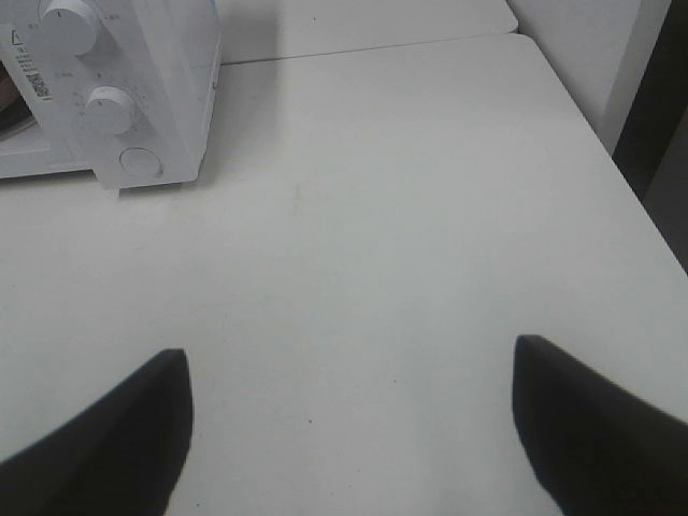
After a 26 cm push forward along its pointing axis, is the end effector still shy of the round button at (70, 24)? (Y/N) Y
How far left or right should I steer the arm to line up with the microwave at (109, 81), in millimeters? Left: 184 mm
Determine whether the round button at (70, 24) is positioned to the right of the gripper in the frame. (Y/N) N
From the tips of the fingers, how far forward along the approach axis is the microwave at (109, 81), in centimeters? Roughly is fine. 36 cm
